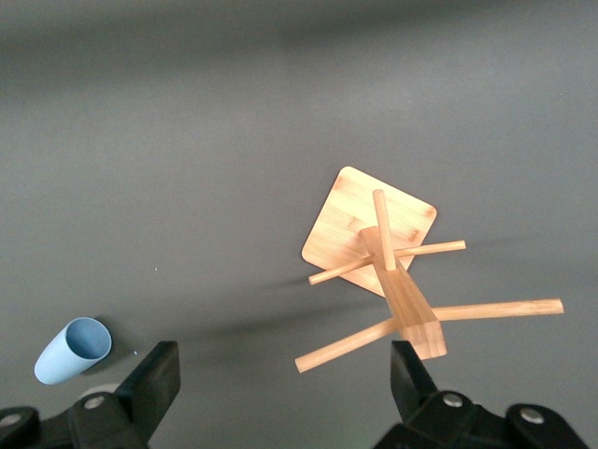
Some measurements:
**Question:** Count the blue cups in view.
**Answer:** One.

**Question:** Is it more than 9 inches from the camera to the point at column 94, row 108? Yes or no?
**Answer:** yes

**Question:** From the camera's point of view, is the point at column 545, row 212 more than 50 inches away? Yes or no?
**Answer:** no

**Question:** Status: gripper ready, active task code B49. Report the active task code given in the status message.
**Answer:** The active task code is B49.

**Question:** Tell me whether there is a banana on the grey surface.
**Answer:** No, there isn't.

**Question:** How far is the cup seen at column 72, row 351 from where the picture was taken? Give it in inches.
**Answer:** about 21.8 inches

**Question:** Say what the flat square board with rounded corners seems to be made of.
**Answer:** It seems to be made of light-coloured wood or bamboo.

